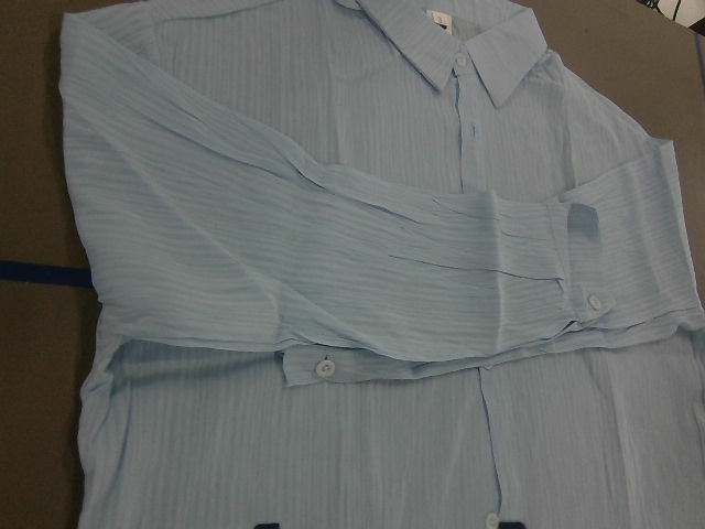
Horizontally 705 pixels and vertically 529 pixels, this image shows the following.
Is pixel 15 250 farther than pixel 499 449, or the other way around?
pixel 499 449

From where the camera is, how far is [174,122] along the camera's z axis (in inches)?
12.63

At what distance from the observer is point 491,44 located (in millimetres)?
469

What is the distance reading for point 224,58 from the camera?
1.136 feet

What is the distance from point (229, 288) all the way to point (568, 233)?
311 millimetres

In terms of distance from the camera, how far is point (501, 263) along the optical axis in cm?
40.4

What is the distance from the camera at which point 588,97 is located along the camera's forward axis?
1.712 ft

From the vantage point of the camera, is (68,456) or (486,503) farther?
(486,503)

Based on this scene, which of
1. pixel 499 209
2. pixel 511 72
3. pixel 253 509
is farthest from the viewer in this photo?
pixel 511 72

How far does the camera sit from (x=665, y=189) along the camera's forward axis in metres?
0.53

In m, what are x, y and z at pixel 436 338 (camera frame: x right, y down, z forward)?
(0.060, 0.051, 0.366)

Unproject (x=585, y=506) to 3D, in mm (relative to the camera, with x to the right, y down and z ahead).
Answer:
(181, 186, 399)

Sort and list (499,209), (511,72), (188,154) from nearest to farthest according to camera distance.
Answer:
1. (188,154)
2. (499,209)
3. (511,72)

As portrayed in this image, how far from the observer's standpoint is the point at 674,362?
490 mm

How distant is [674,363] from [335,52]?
0.42 m

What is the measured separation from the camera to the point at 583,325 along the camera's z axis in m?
0.44

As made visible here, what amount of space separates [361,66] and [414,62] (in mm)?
51

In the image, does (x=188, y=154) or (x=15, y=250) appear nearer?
(x=15, y=250)

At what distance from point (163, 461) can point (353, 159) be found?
0.23 metres

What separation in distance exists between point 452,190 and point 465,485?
221 mm

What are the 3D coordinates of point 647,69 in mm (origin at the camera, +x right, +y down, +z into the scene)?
(339, -228, 588)

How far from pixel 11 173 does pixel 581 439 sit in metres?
0.44

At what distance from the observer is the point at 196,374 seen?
291 millimetres
